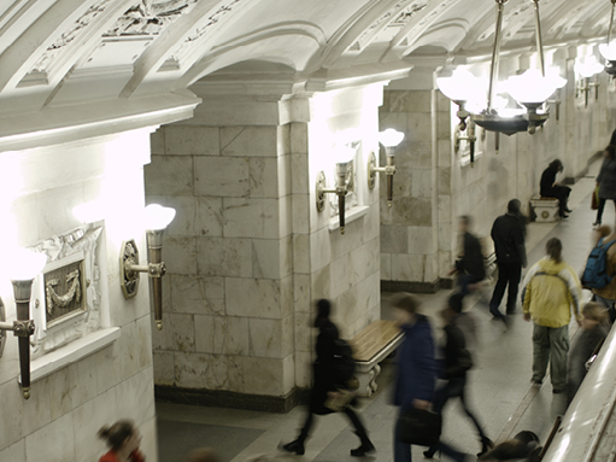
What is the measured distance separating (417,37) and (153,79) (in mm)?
5094

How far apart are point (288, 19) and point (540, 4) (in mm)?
7785

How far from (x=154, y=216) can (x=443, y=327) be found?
219cm

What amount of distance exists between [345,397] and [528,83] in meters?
2.97

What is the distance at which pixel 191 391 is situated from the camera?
9775mm

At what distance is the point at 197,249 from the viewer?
9.52 metres

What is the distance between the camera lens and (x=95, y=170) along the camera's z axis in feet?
21.4

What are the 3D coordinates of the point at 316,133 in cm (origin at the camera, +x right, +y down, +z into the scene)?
(9, -94, 952)

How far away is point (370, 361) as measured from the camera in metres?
9.60

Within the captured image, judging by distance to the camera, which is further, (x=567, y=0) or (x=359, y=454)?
(x=567, y=0)

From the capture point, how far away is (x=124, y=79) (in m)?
6.67

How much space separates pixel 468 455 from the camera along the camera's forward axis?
7660mm

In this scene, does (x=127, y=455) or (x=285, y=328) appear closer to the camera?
(x=127, y=455)

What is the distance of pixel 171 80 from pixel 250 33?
2.46 ft

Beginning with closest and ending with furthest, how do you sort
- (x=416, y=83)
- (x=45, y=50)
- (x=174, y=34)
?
1. (x=45, y=50)
2. (x=174, y=34)
3. (x=416, y=83)

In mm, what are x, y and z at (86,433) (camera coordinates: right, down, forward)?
(-1435, 1318, 6505)

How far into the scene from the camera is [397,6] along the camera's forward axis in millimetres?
9432

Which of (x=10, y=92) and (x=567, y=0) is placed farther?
(x=567, y=0)

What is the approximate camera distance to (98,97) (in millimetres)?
6560

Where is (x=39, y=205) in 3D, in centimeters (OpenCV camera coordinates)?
(-161, -15, 605)

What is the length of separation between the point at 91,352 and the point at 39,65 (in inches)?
76.5

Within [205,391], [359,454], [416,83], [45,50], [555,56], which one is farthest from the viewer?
[555,56]

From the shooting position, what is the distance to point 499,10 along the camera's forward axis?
5.32 m
